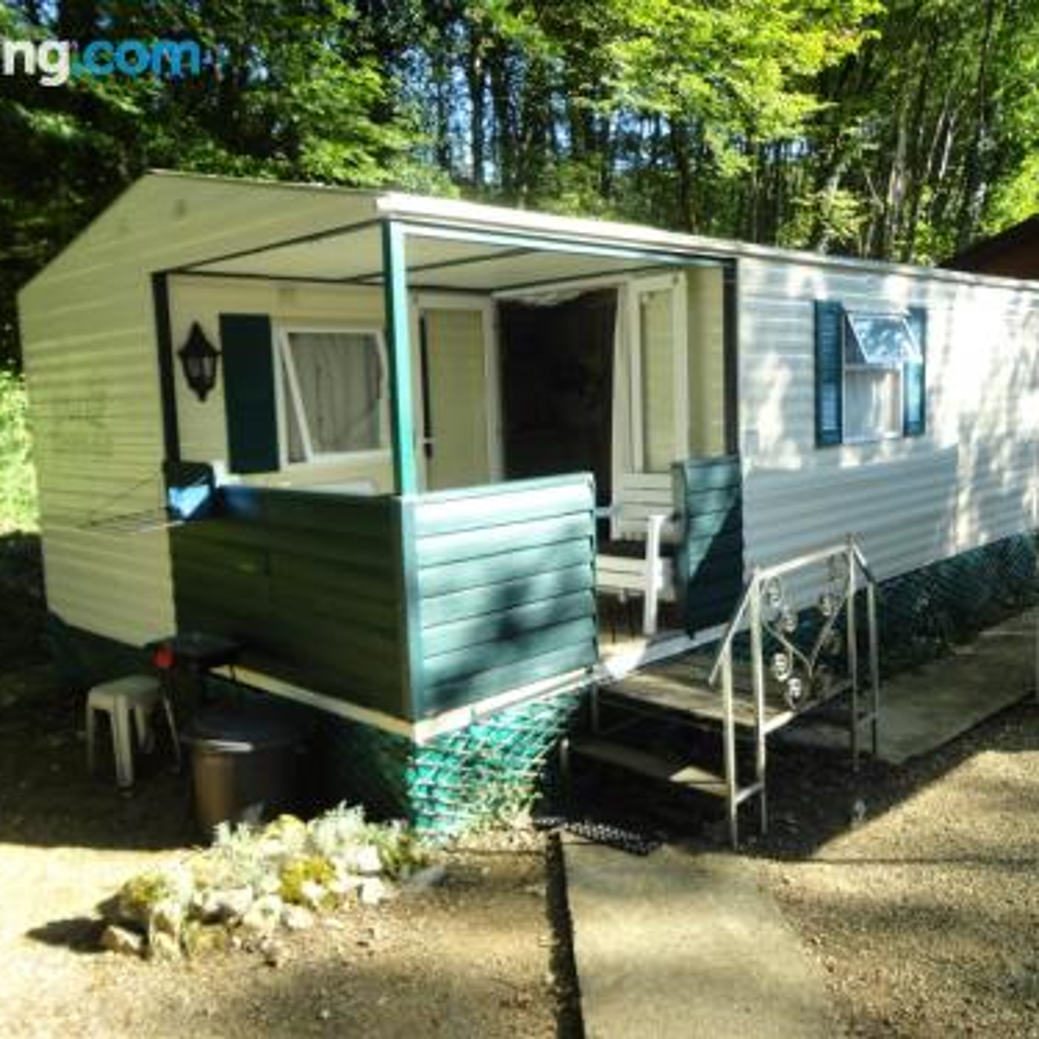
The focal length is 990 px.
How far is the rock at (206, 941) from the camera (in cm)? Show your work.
Edge pixels: (182, 939), (229, 939)
True span ≈ 16.7 cm
Span in pixels = 229 - 182 = 47 px
Distance from the camera = focal length * true span / span in pixels = 990 * 16.7 / 47 = 351.8 cm
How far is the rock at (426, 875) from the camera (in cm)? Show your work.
Edge pixels: (401, 889), (446, 868)
True span ≈ 19.7 cm
Span in pixels = sqrt((446 - 401)^2 + (889 - 868)^2) = 50 px
Distance from the camera = focal length * true span / span in pixels = 990 * 19.7 / 50 = 390.1 cm
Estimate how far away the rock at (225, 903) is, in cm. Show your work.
Edge pixels: (202, 906), (253, 901)
True span ≈ 18.7 cm
Span in pixels = sqrt((253 - 202)^2 + (906 - 901)^2) = 51 px
Distance from the camera = focal length * true span / span in pixels = 990 * 18.7 / 51 = 363.0 cm
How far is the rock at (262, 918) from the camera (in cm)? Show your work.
Edge pixels: (264, 895), (264, 937)
True span ≈ 15.1 cm
Span in pixels = 937 - 895 = 42 px
Distance from the camera = focal length * true span / span in pixels = 990 * 15.1 / 42 = 355.9 cm
